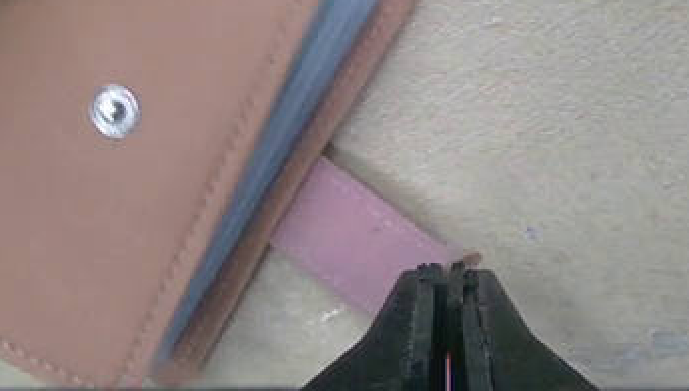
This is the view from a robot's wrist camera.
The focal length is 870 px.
What depth does the camera see pixel (x=501, y=69) at, in millimetres? Digits only.
177

What depth does the camera see pixel (x=391, y=371) at, in millimetres? Digits only.
95

What depth does the camera see pixel (x=241, y=167) at, in millimetres? Digits only.
163

What depth does the camera see pixel (x=377, y=45) at, in millimetres? Digits only.
180

What depth does the camera see pixel (x=615, y=55) at, in millimetres? Digits only.
171

What depth does the camera see pixel (x=381, y=353) at, in millimetres? Digits only.
102

Camera distance of pixel (x=7, y=83), in millimetres? Digits only.
173

